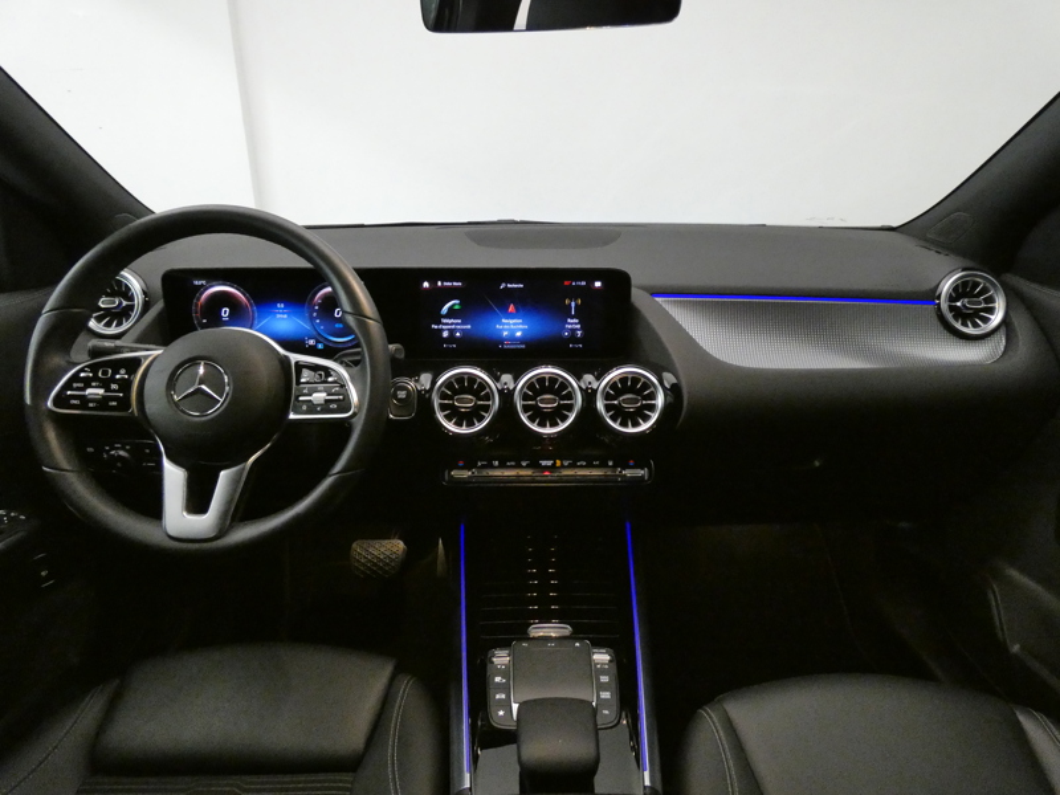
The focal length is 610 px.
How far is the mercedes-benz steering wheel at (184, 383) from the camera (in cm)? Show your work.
Edges: (25, 378), (389, 378)
Physical span ~ 39.4 cm
Apparent span = 389 - 25 = 364 px
Depth = focal length * physical span / apparent span = 610 * 39.4 / 364 = 66.0 cm
